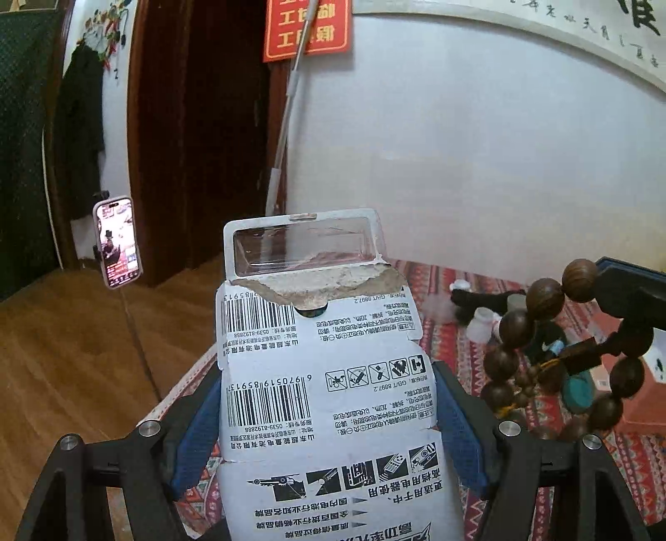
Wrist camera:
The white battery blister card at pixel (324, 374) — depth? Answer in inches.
Close to 4.1 inches.
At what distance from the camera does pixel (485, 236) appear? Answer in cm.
Somewhere near 67.7 centimeters.
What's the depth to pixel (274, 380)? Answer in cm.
10.2 centimeters, roughly.
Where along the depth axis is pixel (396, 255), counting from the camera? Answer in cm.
It's 81.1 centimeters away.
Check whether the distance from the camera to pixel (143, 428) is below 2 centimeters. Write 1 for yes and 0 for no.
0
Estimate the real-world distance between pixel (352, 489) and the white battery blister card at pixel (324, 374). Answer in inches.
Around 2.1 inches, point to point.
